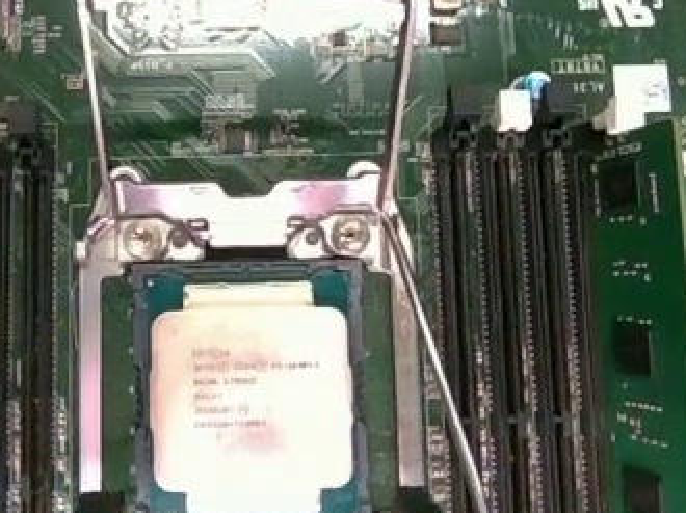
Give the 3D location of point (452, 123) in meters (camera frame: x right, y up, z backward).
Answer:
(0.023, 0.029, -0.181)

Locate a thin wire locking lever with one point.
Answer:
[445, 389]

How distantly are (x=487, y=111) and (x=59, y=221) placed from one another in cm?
10.1

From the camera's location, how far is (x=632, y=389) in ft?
0.601

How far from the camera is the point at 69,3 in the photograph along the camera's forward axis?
0.185 metres

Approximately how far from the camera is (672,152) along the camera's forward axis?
170mm

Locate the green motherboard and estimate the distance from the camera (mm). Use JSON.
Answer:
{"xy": [238, 106], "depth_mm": 190}

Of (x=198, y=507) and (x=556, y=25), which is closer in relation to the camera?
(x=198, y=507)

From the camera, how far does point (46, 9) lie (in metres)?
0.184

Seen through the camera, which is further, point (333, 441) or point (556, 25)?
point (556, 25)

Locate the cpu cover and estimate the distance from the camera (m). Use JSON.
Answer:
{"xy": [248, 15], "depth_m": 0.191}

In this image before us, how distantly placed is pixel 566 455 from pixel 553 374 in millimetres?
18

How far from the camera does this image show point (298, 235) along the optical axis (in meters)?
0.186

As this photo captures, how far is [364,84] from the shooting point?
194mm

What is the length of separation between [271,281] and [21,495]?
0.072 meters

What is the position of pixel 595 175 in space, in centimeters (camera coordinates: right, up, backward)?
(5.5, 1.8, -19.1)

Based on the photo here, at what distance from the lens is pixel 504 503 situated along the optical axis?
0.631ft

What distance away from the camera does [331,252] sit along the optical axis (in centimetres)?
18.6

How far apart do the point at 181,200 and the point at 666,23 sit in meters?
0.123
